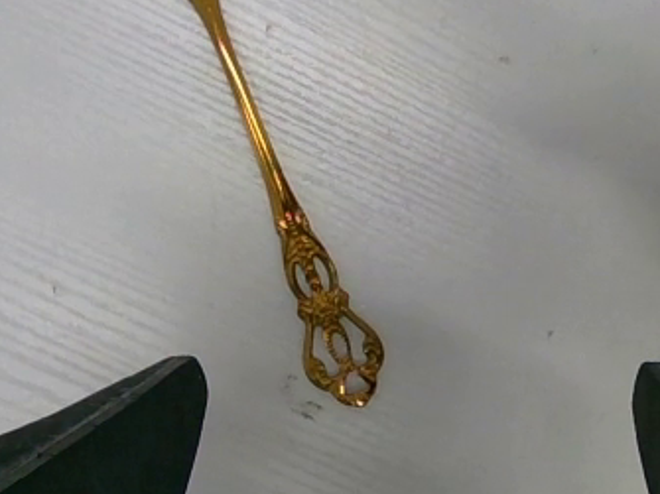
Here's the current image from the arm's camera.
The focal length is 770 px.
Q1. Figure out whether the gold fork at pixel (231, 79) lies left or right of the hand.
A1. left

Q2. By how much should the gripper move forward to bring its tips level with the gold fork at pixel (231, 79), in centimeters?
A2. 11.2

